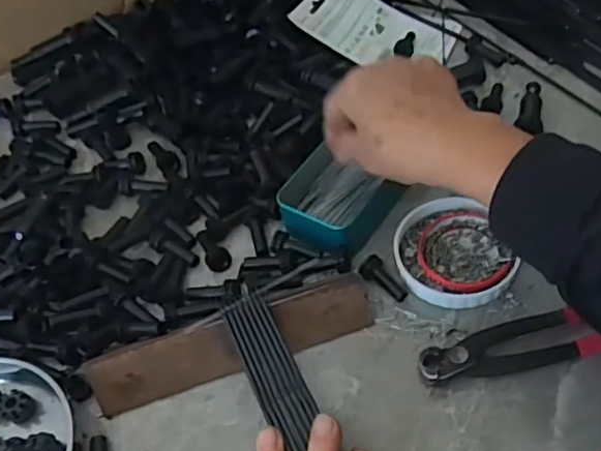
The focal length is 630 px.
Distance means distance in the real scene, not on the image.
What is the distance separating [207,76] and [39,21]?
20.9cm

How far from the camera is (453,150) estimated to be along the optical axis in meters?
0.353

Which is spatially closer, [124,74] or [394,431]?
[394,431]

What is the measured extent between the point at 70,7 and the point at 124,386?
437 mm

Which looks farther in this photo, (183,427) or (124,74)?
(124,74)

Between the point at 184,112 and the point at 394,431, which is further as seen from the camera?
the point at 184,112

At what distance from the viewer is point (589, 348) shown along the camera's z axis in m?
0.378

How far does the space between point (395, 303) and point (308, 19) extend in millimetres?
323

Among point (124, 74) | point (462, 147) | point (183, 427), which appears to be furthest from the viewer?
point (124, 74)

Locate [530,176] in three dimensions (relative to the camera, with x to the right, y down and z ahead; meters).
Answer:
(0.123, -0.026, 0.326)

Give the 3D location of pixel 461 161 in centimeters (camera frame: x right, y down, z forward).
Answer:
(9.1, -3.6, 34.9)

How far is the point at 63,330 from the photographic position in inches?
17.96

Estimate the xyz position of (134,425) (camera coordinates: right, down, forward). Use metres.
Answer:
(-0.105, 0.129, 0.413)

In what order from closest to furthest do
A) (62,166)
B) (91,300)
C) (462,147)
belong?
(462,147) < (91,300) < (62,166)

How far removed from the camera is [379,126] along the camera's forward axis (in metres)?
0.383

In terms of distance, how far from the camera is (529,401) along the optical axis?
373 mm

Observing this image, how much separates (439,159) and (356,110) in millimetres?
70

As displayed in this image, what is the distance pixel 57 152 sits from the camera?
1.946 ft

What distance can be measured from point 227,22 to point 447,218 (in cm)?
33.3

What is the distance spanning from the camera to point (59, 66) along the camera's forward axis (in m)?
0.693

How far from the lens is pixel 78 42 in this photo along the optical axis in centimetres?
69.7

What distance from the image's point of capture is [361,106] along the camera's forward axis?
0.395 meters

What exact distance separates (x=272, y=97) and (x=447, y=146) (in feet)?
0.848
